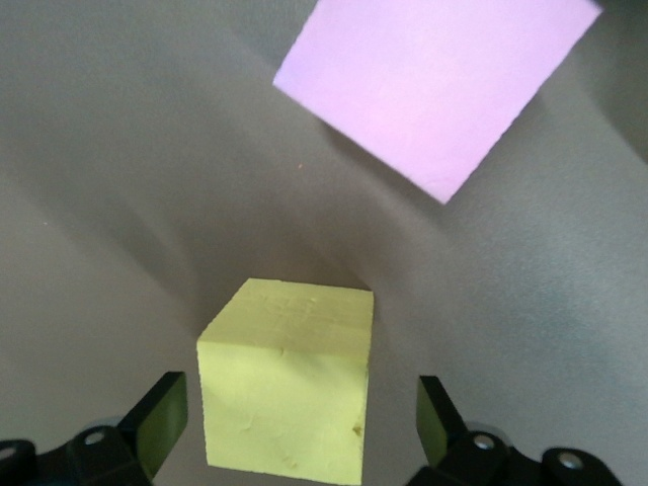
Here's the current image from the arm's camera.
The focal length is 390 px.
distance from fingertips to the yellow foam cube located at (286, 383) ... 3 centimeters
